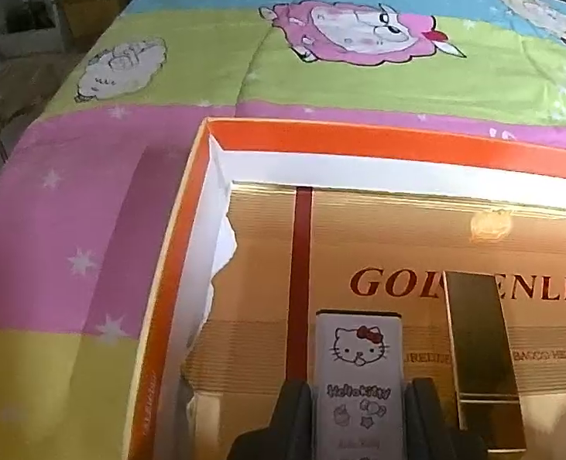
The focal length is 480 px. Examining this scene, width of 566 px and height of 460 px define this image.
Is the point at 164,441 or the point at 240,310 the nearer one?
the point at 164,441

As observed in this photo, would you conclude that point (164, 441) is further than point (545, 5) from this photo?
No

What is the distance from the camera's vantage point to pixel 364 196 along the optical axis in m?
0.18

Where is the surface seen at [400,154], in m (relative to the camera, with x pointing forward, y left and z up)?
(0.170, -0.043, 0.028)

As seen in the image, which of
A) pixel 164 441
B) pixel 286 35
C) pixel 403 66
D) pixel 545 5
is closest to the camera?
pixel 164 441

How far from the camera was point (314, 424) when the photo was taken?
111mm

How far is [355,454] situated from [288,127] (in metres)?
0.11

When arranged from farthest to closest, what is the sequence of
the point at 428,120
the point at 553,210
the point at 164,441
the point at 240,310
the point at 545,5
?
the point at 545,5
the point at 428,120
the point at 553,210
the point at 240,310
the point at 164,441

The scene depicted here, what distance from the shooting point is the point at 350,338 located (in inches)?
4.90

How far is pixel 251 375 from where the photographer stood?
0.13 meters

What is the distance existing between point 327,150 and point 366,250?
0.04 m

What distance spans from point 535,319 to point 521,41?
24.7cm

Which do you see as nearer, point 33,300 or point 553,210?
point 33,300

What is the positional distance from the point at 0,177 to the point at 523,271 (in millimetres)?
229

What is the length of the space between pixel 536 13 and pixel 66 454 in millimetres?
454

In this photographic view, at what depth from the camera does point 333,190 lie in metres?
0.18

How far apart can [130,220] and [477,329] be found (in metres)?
0.13

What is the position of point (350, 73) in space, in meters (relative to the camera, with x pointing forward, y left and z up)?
(0.253, -0.035, 0.088)

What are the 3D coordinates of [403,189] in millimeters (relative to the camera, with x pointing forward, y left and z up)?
(181, -47, 16)

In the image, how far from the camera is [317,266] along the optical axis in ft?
0.53

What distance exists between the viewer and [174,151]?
20.4cm

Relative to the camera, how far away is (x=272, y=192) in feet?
0.61

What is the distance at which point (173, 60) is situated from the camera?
26.3 cm
